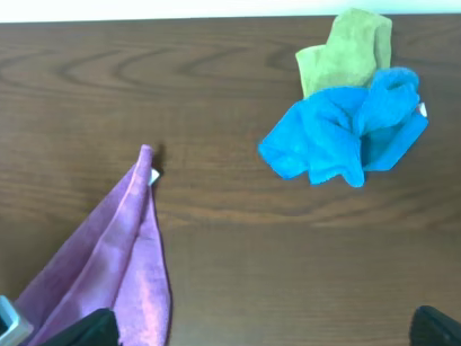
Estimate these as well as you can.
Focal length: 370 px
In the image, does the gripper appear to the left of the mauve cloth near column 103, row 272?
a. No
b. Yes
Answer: a
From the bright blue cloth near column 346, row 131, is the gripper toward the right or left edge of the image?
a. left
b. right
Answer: a
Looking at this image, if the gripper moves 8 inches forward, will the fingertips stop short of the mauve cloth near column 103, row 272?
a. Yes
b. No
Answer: a
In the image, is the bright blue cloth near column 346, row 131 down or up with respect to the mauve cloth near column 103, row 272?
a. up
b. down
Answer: a
